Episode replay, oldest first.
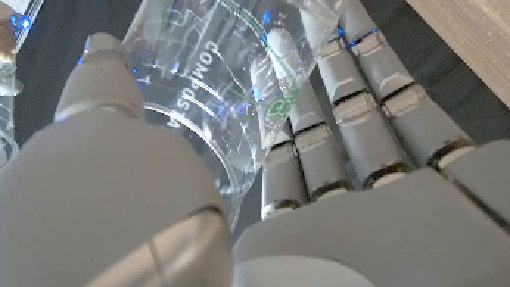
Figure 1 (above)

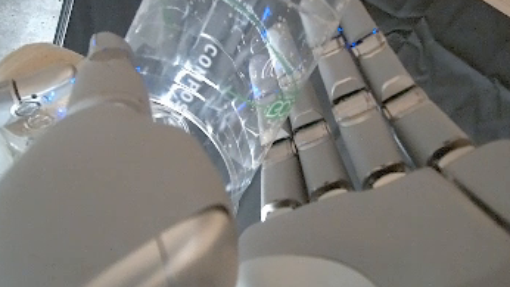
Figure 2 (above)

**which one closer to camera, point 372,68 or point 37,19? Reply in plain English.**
Point 372,68 is in front.

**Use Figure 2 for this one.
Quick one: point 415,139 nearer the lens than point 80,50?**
Yes

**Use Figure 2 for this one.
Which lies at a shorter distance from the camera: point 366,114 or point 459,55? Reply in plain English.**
Point 366,114 is in front.

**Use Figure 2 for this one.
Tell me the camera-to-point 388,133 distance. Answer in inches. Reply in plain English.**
I'd say 4.0 inches.

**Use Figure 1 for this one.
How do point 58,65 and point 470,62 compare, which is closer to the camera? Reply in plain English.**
The closer one is point 470,62.

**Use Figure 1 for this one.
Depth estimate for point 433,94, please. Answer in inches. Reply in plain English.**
I'd say 16.3 inches.

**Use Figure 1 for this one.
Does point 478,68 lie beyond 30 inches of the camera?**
No

